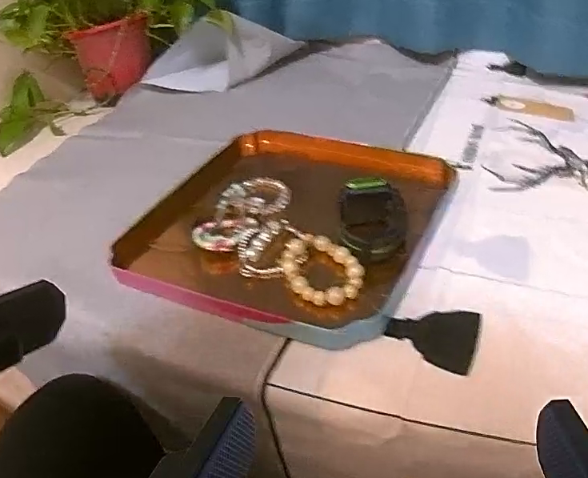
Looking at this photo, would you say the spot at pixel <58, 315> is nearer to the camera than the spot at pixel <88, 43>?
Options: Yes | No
Yes
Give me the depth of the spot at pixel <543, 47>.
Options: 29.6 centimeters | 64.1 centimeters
64.1 centimeters
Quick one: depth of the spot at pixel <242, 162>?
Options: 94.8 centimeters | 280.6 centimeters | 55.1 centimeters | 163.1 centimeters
55.1 centimeters
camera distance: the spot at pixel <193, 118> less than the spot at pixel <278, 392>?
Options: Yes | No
No
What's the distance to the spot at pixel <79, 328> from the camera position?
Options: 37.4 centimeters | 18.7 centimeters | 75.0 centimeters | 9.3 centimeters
37.4 centimeters
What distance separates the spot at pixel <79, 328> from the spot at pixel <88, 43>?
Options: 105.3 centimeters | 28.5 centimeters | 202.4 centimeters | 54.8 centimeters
54.8 centimeters
